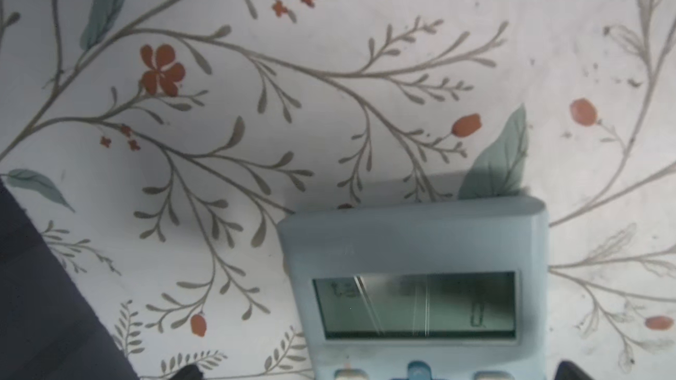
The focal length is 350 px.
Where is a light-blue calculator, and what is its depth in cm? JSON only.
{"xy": [422, 356], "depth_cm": 11.2}
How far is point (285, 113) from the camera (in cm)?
10.8
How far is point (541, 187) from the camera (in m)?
0.104
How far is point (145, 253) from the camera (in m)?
0.136
